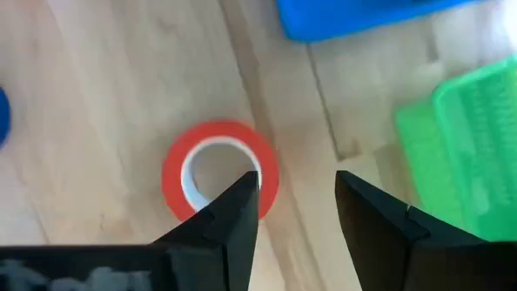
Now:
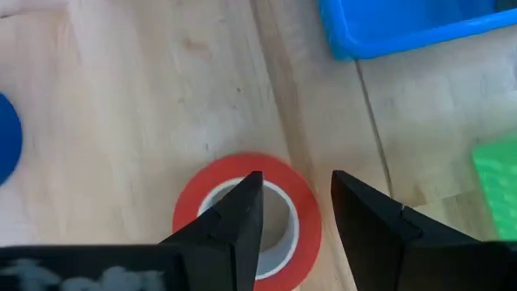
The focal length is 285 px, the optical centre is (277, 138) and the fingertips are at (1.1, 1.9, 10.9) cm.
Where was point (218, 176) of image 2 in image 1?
[195, 140]
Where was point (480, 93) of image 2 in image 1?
[401, 67]
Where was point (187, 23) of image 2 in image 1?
[161, 8]
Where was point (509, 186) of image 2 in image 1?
[419, 138]
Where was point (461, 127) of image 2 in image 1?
[387, 94]
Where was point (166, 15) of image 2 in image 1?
[140, 0]
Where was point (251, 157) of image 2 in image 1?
[222, 123]
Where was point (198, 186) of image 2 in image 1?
[181, 148]
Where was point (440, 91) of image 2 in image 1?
[372, 64]
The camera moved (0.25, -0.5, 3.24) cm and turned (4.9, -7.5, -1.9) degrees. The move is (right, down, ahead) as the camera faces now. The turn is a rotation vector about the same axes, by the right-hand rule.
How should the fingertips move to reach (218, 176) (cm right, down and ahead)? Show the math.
Match in image 1: (195, 140)
Lens distortion: small
Without the rotation = (195, 140) rotated by (-4.9, 7.5, 1.9) degrees = (234, 162)
Disparity in x = 234 − 218 = 16 px
Pixels from centre = 234 − 277 = -43 px
Depth = (focal length × move right − pixels from centre × move ahead) / disparity = (285 × 0.25 − (-43) × 3.24) / 16 = (71.25 − (-139.32)) / 16 = 210.57 / 16 = 13.2 cm
Right of the camera = (x − centre x) × depth / focal length = (218 − 277) × 13.2 / 285 = -2.7 cm
Down from the camera = (y − centre y) × depth / focal length = (176 − 138) × 13.2 / 285 = 1.8 cm
Offset = (right, down, depth) − fingertips = (-2.7, 1.8, 13.2) − (1.1, 1.9, 10.9) = (-3.8, -0.1, 2.3) cm
Between the fingers? no
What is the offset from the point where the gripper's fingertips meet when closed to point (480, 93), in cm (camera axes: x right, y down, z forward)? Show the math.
Match in image 1: (401, 67)
Lens distortion: small
Without the rotation = (401, 67) rotated by (-4.9, 7.5, 1.9) degrees = (448, 93)
Disparity in x = 448 − 480 = -32 px
Pixels from centre = 448 − 277 = 171 px
Depth = (focal length × move right − pixels from centre × move ahead) / disparity = (285 × 0.25 − 171 × 3.24) / (-32) = (71.25 − 554.04) / (-32) = -482.79 / (-32) = 15.1 cm
Right of the camera = (x − centre x) × depth / focal length = (480 − 277) × 15.1 / 285 = 10.8 cm
Down from the camera = (y − centre y) × depth / focal length = (93 − 138) × 15.1 / 285 = -2.4 cm
Offset = (right, down, depth) − fingertips = (10.8, -2.4, 15.1) − (1.1, 1.9, 10.9) = (9.7, -4.3, 4.2) cm
Between the fingers? no
